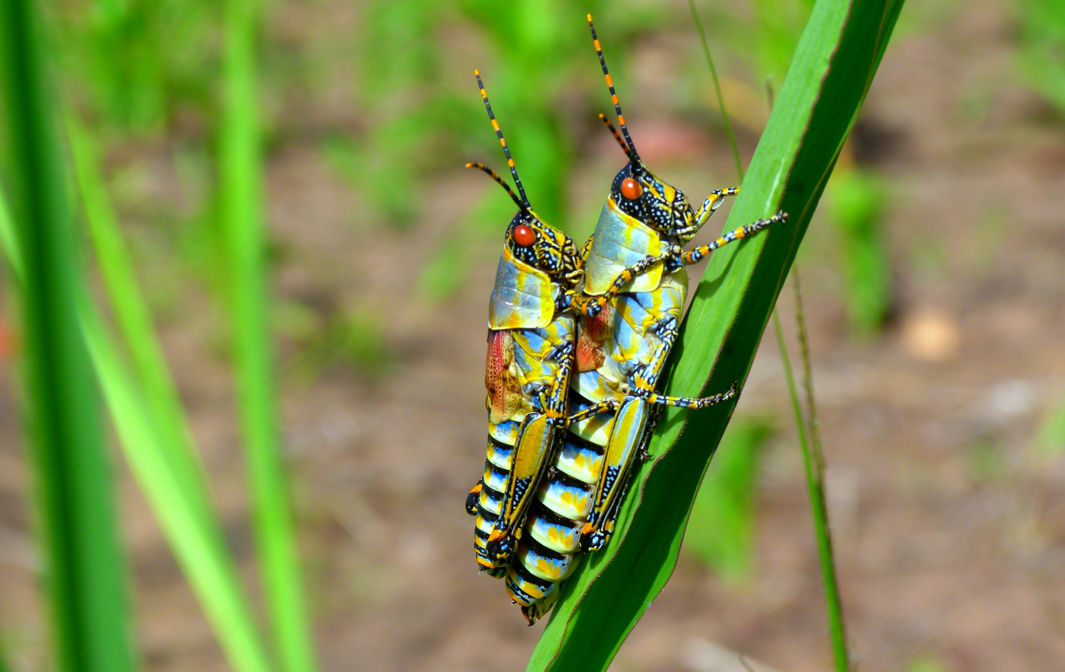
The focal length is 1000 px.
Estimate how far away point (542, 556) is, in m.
0.08
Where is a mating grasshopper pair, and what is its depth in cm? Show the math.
Pixel: (582, 369)
Edges: (522, 611), (590, 19)
Apparent size = √((590 − 522)² + (611 − 19)²) = 596 px
True size ≈ 5.3 cm
Distance from the camera = focal length × true size / apparent size = 1000 × 5.3 / 596 = 8.9 cm
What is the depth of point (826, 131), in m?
0.06
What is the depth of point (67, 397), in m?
0.05
